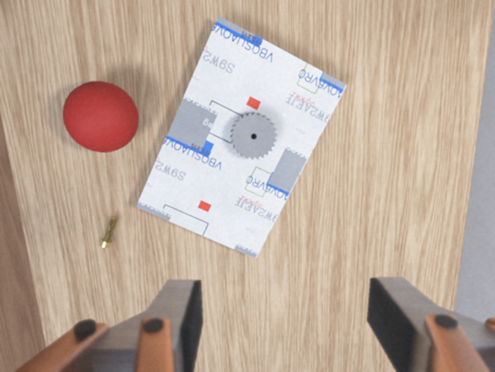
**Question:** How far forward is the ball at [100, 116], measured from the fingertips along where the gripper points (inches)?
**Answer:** 8.8 inches

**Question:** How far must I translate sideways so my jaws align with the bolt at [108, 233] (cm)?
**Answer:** 17.4 centimeters left

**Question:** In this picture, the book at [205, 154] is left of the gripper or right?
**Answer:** left

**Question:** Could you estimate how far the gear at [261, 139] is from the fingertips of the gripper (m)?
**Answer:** 0.251 meters

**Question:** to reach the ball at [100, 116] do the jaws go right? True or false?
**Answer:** false

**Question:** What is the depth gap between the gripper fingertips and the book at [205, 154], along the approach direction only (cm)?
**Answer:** 26.7 centimeters

